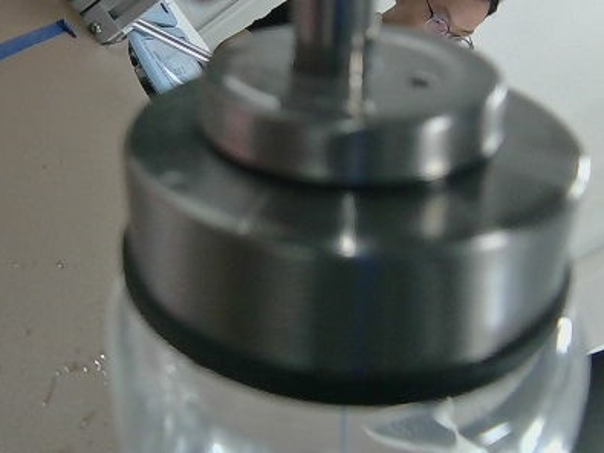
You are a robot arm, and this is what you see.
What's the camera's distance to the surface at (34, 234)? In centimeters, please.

About 37.8 centimeters.

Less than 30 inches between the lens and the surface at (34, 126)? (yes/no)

Yes.

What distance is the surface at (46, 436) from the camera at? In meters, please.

About 0.314 meters.

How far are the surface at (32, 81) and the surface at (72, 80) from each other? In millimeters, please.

About 52 millimeters.

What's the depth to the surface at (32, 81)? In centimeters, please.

About 45.9 centimeters.

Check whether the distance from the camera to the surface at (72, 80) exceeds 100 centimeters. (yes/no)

No.

